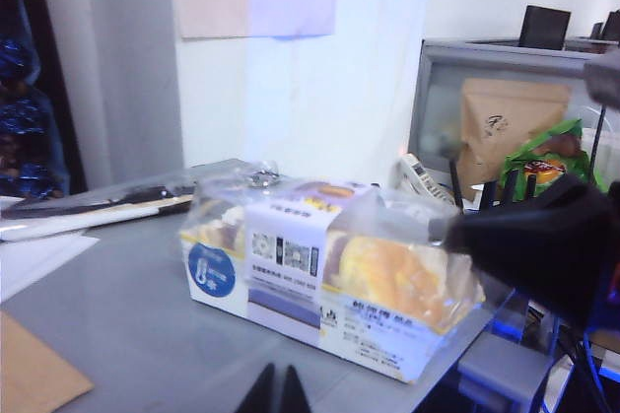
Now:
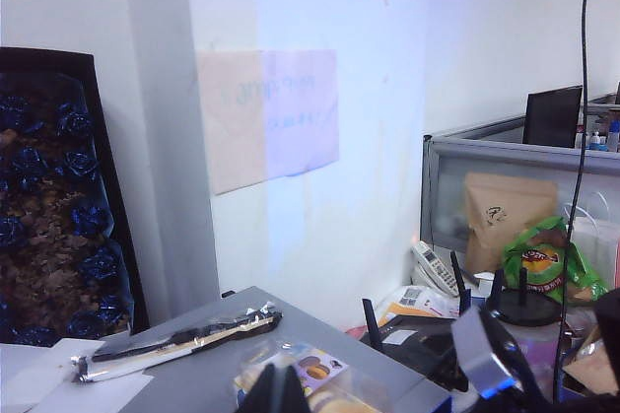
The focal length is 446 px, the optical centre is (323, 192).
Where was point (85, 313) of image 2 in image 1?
[0, 180]
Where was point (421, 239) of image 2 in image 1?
[409, 151]
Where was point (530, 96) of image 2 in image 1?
[529, 8]
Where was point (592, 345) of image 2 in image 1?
hidden
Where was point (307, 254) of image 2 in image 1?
[290, 146]
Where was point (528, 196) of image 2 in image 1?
[536, 103]
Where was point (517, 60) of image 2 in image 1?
out of view
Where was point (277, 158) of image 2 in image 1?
[263, 9]
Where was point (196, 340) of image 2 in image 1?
[165, 199]
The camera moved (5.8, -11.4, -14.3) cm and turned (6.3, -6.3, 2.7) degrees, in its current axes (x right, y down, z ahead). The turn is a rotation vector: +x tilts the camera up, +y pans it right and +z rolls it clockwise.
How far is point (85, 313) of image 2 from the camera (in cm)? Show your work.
In image 1: (0, 180)
Lens distortion: small
Without the rotation = (0, 180) rotated by (-6.3, 6.3, -2.7) degrees = (69, 241)
Disparity in y = 241 - 313 = -72 px
Pixels from centre = 241 - 192 = 49 px
Depth = (focal length × move down - pixels from centre × move ahead) / disparity = (446 × (-11.4) - 49 × (-14.3)) / (-72) = (-5084.4 - (-700.7)) / (-72) = -4383.7 / (-72) = 60.9 cm
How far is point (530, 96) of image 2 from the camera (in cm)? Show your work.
In image 1: (529, 8)
Lens distortion: small
Without the rotation = (529, 8) rotated by (-6.3, 6.3, -2.7) degrees = (574, 44)
Disparity in y = 44 - 96 = -52 px
Pixels from centre = 44 - 192 = -148 px
Depth = (focal length × move down - pixels from centre × move ahead) / disparity = (446 × (-11.4) - (-148) × (-14.3)) / (-52) = (-5084.4 - 2116.4) / (-52) = -7200.8 / (-52) = 138.5 cm
